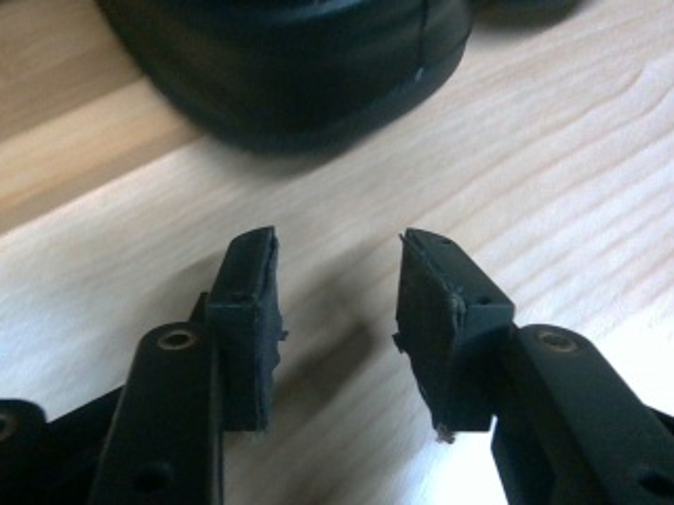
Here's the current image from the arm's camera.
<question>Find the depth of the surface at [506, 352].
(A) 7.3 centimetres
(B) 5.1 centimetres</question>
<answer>A</answer>
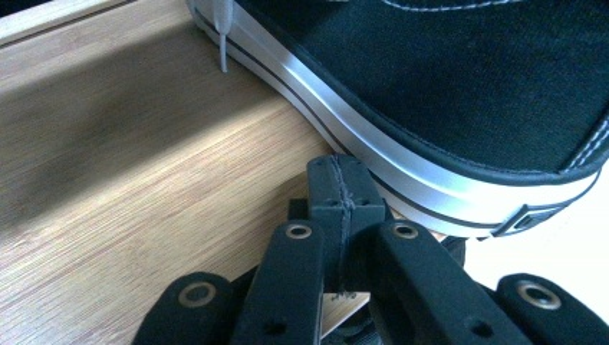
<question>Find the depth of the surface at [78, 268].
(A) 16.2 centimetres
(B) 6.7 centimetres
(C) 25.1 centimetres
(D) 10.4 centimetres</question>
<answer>D</answer>
